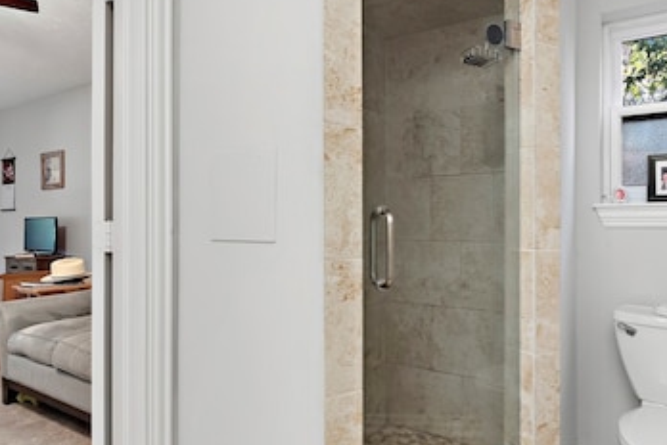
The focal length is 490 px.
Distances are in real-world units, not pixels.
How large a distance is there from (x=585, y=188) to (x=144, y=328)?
189cm

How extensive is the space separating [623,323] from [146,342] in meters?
1.75

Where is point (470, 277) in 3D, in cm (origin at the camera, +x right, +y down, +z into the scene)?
(58, 23, 197)

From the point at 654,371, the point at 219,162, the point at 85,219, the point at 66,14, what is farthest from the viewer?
the point at 85,219

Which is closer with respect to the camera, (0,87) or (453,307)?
(453,307)

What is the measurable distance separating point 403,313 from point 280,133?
1.13 metres

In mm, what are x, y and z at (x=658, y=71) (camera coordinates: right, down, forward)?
(1512, -698, 2113)

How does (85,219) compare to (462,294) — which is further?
(85,219)

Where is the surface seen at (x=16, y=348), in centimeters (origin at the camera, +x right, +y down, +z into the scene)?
(-195, 79, 341)

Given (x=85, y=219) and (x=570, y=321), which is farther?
(x=85, y=219)

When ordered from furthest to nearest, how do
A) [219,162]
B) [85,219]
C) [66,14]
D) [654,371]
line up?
[85,219], [66,14], [654,371], [219,162]

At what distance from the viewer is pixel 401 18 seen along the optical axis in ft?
6.27

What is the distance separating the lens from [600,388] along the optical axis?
2.12 m

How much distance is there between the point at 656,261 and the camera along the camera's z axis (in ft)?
6.55

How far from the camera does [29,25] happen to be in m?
3.99

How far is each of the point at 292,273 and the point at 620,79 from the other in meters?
1.92

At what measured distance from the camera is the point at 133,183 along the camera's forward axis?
153 centimetres

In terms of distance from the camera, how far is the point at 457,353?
202cm

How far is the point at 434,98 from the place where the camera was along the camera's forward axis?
204 cm

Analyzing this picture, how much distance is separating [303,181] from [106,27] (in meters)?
0.84

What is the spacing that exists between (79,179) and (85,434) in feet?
11.3

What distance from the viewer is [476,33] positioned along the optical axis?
184 centimetres

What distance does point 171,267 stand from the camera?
1.56 meters
